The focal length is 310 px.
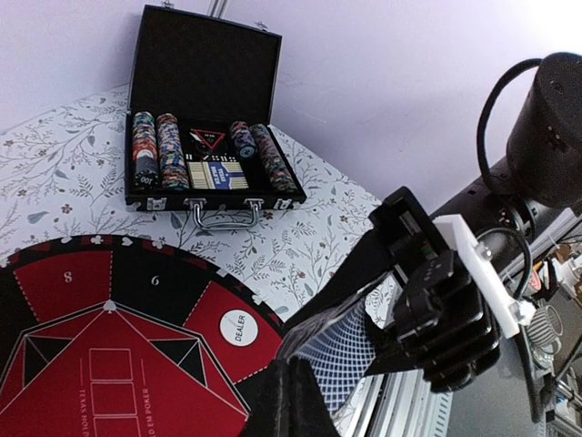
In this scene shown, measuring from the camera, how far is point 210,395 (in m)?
0.288

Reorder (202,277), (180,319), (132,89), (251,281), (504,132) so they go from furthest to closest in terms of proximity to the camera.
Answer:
(504,132) → (132,89) → (251,281) → (202,277) → (180,319)

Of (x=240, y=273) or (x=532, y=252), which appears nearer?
(x=240, y=273)

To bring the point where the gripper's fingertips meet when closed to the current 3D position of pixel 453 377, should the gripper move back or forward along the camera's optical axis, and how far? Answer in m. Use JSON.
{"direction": "back", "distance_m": 0.024}

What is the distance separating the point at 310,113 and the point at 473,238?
0.679 m

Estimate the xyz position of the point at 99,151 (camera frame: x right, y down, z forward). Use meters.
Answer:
(-0.311, -0.104, 0.441)

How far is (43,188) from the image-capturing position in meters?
0.350

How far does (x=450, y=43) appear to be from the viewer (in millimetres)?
494

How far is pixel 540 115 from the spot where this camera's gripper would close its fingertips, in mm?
141

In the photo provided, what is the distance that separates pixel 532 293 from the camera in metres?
0.679

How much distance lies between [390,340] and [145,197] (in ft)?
1.156

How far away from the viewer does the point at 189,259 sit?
1.288 ft

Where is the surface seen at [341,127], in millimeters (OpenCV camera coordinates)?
(126, -205, 708)

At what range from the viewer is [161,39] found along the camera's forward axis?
0.475 metres

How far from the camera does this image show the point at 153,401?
10.15 inches

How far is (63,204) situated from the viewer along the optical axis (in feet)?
1.158

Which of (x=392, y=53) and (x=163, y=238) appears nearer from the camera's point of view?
(x=163, y=238)

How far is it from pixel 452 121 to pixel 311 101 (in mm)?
330

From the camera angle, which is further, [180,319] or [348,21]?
[348,21]

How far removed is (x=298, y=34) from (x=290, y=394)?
2.382ft

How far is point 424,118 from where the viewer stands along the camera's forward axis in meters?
0.602

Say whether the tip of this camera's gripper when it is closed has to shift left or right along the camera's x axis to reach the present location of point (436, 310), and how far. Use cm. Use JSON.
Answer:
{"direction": "right", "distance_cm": 4.0}

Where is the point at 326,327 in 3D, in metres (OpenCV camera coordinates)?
(0.016, 0.046, 0.119)

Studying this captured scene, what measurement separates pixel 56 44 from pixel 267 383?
1.931 feet

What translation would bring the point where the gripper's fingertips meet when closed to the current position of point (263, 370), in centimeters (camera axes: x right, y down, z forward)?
(-3.0, 13.2, 23.9)

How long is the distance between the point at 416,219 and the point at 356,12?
1.938ft

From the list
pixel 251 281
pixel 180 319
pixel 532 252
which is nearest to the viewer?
pixel 180 319
